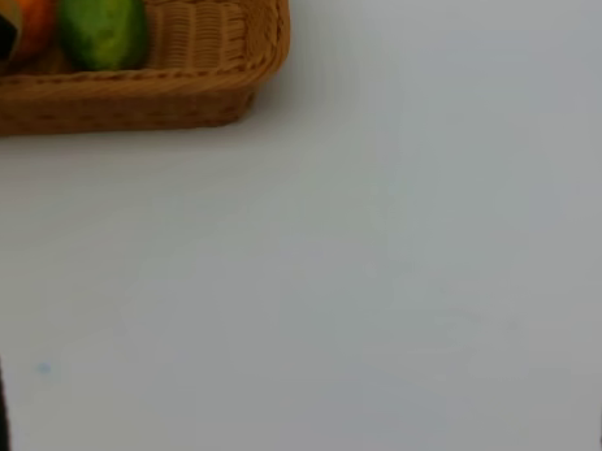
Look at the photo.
1. my fingertips and the fruit at column 102, row 13: how far apart in cm? Answer in JSON.
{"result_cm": 44.3}
